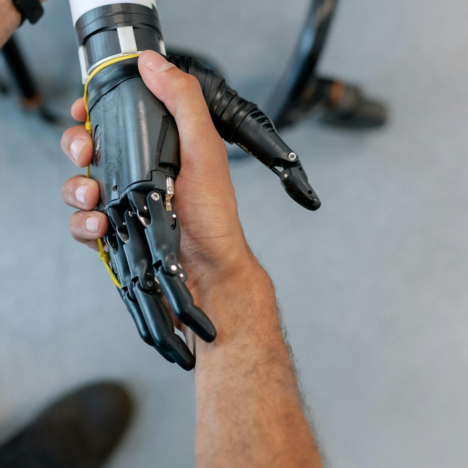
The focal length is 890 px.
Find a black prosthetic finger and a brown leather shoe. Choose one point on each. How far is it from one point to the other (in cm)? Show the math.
Black prosthetic finger: at (251, 131), depth ≈ 51.0 cm
Brown leather shoe: at (66, 439), depth ≈ 81.6 cm
Offset in the image plane ≈ 32.0 cm
Depth offset = 81.6 - 51.0 = 30.6 cm
Total distance = √(offset in the image plane² + depth offset²) = √(32.0² + 30.6²) = 44.3 cm
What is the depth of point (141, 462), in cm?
82.9
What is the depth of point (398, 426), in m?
0.843
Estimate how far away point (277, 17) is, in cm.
103.3
